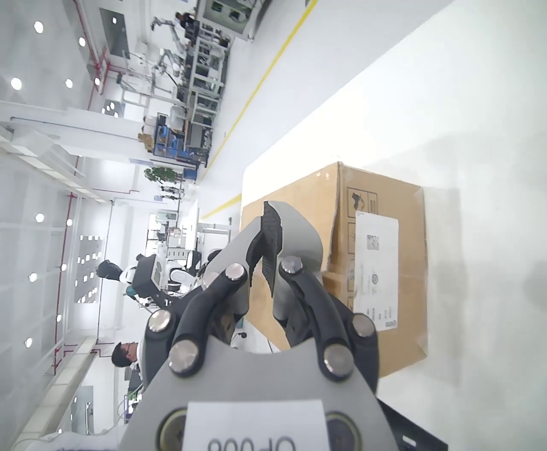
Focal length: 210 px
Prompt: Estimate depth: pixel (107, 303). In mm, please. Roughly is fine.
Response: Approx. 5731 millimeters

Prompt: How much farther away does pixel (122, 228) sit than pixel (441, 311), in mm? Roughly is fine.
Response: Approx. 6064 millimeters

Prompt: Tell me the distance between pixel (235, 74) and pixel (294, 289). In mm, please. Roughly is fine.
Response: Approx. 4478 millimeters

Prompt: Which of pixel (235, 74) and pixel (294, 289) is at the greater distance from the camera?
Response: Pixel (235, 74)

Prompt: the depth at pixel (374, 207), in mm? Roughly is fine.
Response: Approx. 227 millimeters

